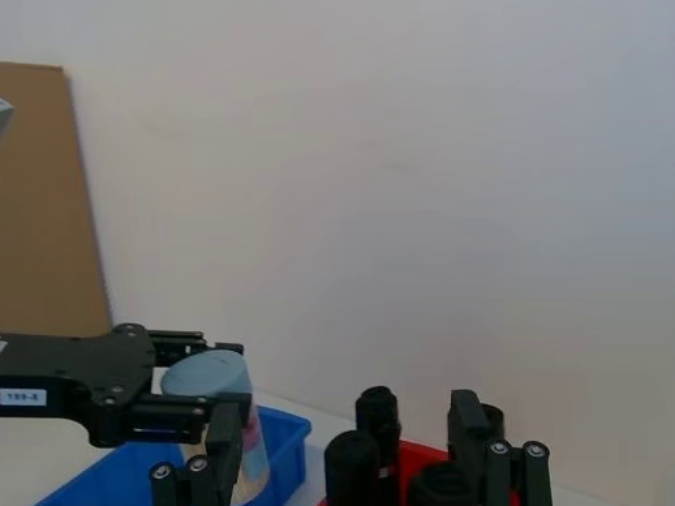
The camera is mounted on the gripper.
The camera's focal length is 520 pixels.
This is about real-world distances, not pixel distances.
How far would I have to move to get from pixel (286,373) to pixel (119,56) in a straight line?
about 52.5 centimeters
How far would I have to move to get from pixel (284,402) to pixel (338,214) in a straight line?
about 30.5 centimeters
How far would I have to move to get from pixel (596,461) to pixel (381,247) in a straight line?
about 32.1 centimeters
